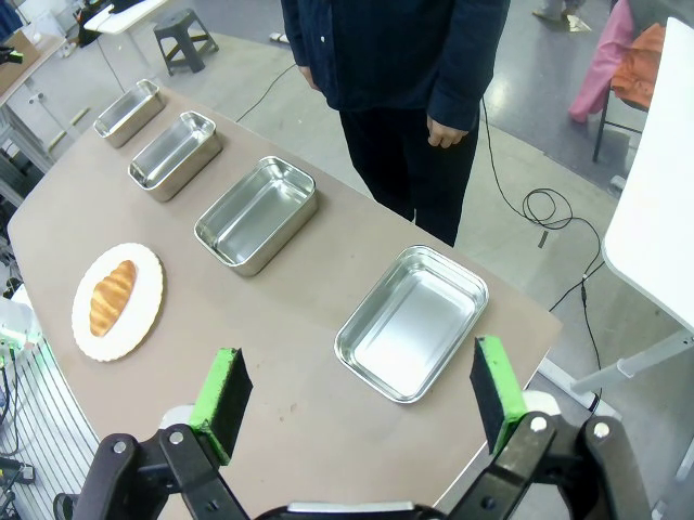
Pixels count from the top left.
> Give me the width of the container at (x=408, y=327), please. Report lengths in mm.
Looks like 129 millimeters.
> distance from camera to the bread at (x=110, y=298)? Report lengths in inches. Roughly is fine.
It's 23 inches away.
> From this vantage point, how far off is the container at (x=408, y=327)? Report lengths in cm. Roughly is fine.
That's 50 centimeters.
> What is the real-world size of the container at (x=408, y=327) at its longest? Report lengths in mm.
Probably 184 millimeters.
